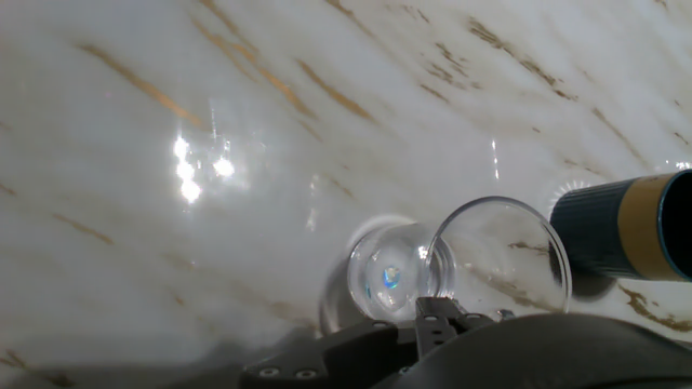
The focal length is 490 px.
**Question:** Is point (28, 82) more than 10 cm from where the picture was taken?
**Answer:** yes

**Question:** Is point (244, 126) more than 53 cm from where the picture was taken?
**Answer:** no

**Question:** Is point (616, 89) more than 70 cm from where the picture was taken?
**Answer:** no

